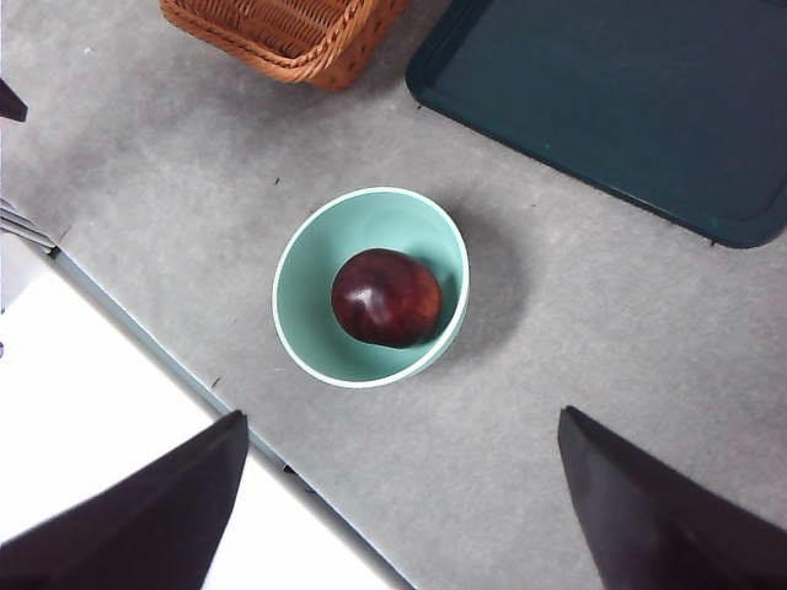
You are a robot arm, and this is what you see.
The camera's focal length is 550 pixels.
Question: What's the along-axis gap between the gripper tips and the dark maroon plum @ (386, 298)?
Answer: 18.1 cm.

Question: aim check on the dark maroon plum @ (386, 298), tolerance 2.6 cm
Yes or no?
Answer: No.

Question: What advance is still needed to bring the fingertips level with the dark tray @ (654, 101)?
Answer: 25.9 cm.

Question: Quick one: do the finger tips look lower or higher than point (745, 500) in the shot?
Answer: Higher.

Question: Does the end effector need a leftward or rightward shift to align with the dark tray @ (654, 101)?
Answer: Right.

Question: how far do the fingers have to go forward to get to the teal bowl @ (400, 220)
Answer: 23.9 cm.

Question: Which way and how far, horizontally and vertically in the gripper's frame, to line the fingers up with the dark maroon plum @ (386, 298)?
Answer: Left by 1.0 cm, down by 4.1 cm.

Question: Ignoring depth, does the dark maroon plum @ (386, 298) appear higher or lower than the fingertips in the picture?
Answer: Higher.

